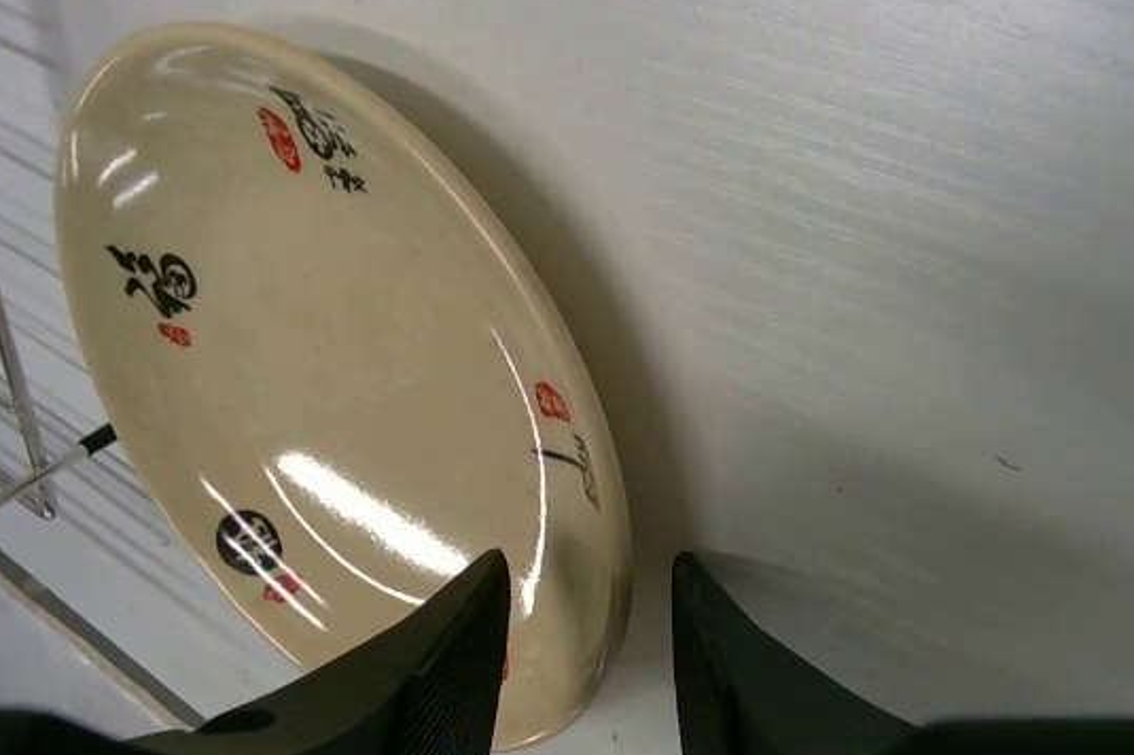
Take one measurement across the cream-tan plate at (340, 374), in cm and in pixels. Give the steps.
True size: about 14.3 cm
Edges: (114, 52), (573, 716)
Size in pixels = sqrt((573 - 114)^2 + (716 - 52)^2) = 807 px
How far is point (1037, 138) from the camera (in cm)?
9.1
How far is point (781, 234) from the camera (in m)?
0.112
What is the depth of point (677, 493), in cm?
14.3
